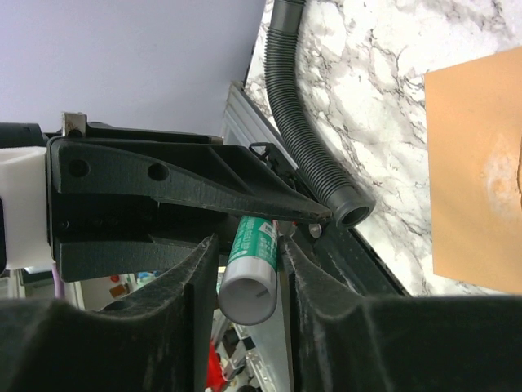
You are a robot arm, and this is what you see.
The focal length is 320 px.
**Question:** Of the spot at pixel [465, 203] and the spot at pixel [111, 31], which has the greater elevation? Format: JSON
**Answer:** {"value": "spot at pixel [111, 31]"}

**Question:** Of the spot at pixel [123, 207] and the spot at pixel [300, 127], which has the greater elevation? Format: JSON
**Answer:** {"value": "spot at pixel [123, 207]"}

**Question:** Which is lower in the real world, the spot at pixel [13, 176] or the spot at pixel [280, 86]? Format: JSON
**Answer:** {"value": "spot at pixel [280, 86]"}

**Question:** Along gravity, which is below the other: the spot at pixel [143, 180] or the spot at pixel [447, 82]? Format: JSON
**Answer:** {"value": "spot at pixel [447, 82]"}

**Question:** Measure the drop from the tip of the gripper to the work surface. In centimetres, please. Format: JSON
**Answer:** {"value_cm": 26.8}

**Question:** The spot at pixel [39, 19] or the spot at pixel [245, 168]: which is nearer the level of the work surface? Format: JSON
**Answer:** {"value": "spot at pixel [245, 168]"}

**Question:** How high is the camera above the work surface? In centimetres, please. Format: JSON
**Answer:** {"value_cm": 33.5}

